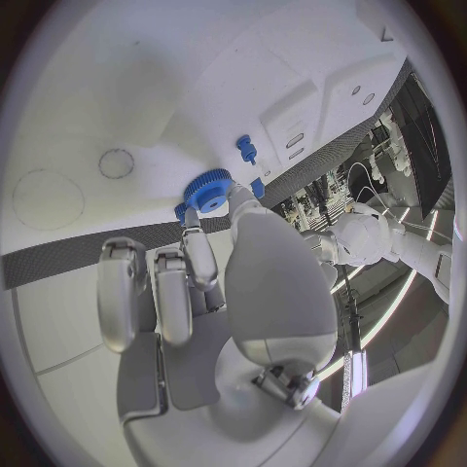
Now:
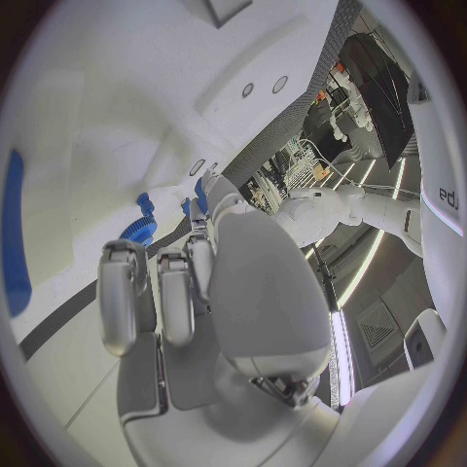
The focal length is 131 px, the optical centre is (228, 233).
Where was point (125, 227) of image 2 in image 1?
[209, 168]
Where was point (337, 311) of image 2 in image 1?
[359, 352]
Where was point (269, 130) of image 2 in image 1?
[336, 144]
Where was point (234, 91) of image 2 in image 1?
[350, 86]
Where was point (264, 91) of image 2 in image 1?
[360, 99]
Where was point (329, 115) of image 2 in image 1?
[370, 152]
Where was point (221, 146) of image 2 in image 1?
[315, 133]
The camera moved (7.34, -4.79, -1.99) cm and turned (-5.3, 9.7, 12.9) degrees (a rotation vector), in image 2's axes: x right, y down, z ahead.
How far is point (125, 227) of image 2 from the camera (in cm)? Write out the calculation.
Match in image 1: (209, 168)
Lens distortion: too large to triangulate
Estimated depth ≈ 13.1 cm
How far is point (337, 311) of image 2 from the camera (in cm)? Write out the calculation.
Match in image 1: (359, 352)
Lens distortion: too large to triangulate
Estimated depth ≈ 46.9 cm
